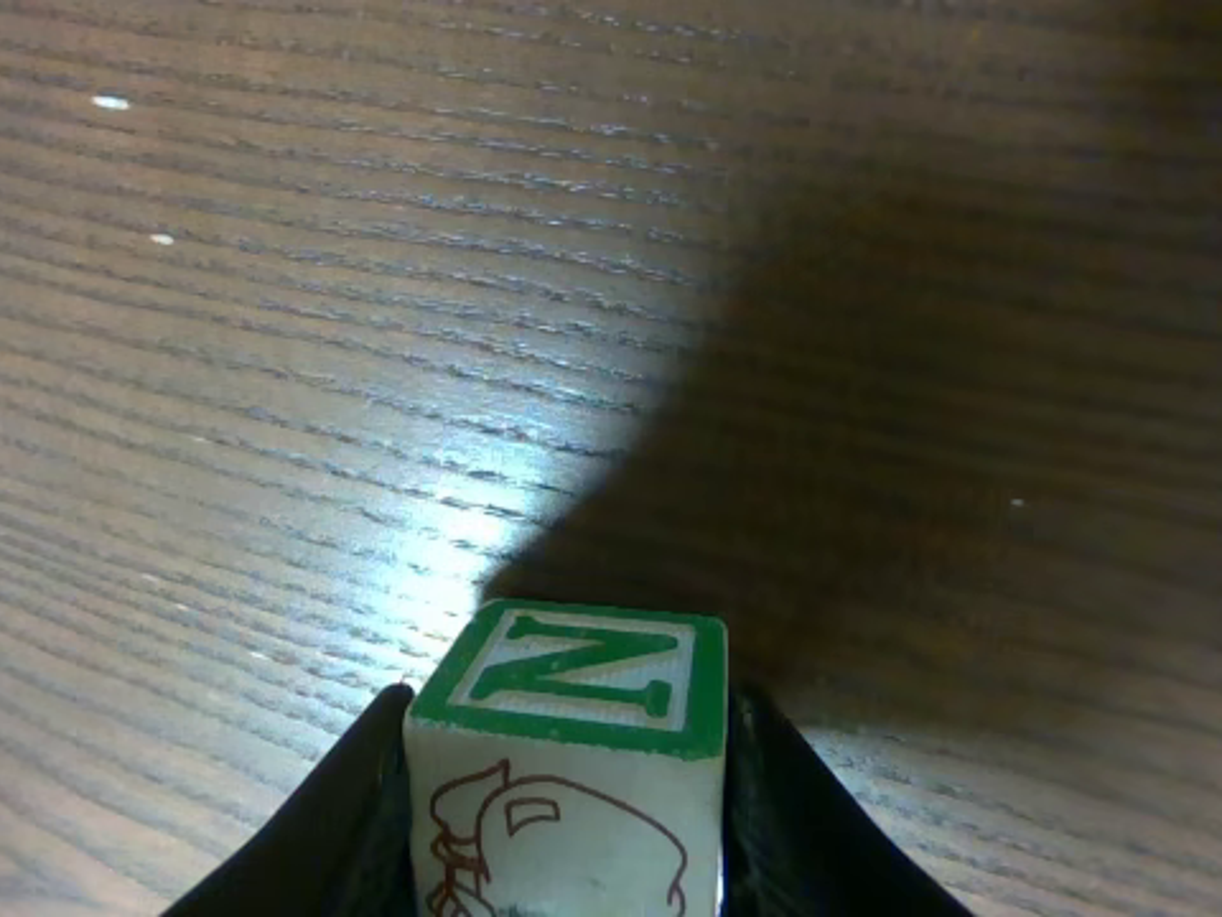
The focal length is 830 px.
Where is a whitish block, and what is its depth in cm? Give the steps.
Position in the image: (561, 729)
Edge pixels: (408, 759), (721, 759)
Span in pixels = 721 − 408 = 313 px
Real span ≈ 2.9 cm
Depth = focal length × real span / span in pixels = 830 × 2.9 / 313 = 7.7 cm
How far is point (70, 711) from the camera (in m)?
0.129
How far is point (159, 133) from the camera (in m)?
0.102
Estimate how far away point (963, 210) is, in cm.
8.1
